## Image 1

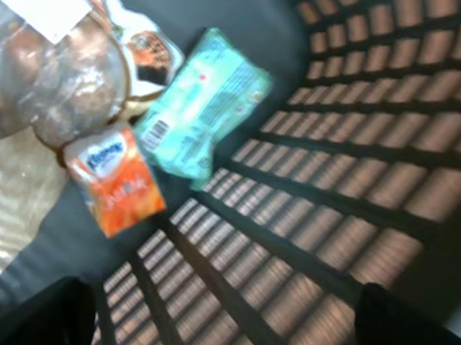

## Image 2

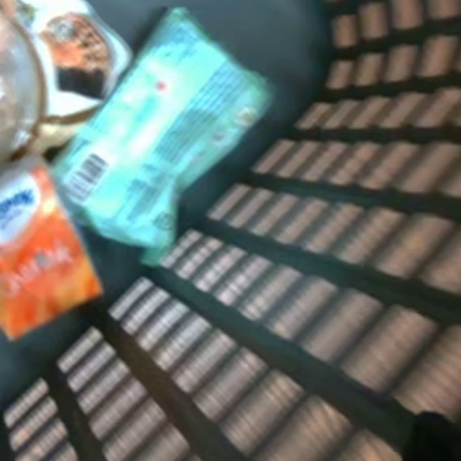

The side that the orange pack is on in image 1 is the left.
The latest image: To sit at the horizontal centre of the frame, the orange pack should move right.
